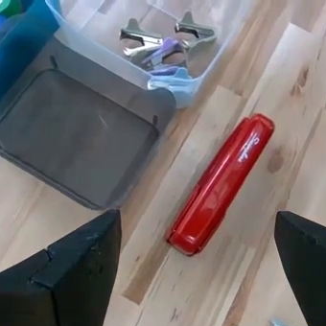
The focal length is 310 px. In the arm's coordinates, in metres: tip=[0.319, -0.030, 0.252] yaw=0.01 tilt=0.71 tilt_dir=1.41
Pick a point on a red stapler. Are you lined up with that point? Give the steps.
Red stapler: pixel (223, 185)
Going straight down, the gripper lands at: (148, 268)
Error right in the picture ≈ 0.070 m
Error up in the picture ≈ 0.077 m
Picture right, in the arm's axes = (cos(yaw), sin(yaw)) = (cos(0.01), sin(0.01)) = (1.000, 0.010)
Picture up, in the arm's axes = (-sin(yaw), cos(yaw)) = (-0.010, 1.000)
Move = error right × picture right + error up × picture up = 0.070 × (1.000, 0.010) + 0.077 × (-0.010, 1.000) = (0.069, 0.078) m
Goal = tip + move = (0.319, -0.030) + (0.069, 0.078) = (0.388, 0.048) m
Length of the move = √(0.069² + 0.078²) = 0.104 m
Lined up (within 0.02 m)? 0.104 ≥ 0.02, so no
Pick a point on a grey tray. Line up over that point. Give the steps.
Grey tray: pixel (73, 130)
Going straight down, the gripper lands at: (148, 268)
Error right in the picture ≈ -0.093 m
Error up in the picture ≈ 0.157 m
Picture right, in the arm's axes = (cos(yaw), sin(yaw)) = (cos(0.01), sin(0.01)) = (1.000, 0.010)
Picture up, in the arm's axes = (-sin(yaw), cos(yaw)) = (-0.010, 1.000)
Move = error right × picture right + error up × picture up = -0.093 × (1.000, 0.010) + 0.157 × (-0.010, 1.000) = (-0.095, 0.156) m
Goal = tip + move = (0.319, -0.030) + (-0.095, 0.156) = (0.224, 0.126) m
Length of the move = √((-0.095)² + 0.156²) = 0.183 m
Lined up to begin with (within 0.02 m)? 0.183 ≥ 0.02, so no
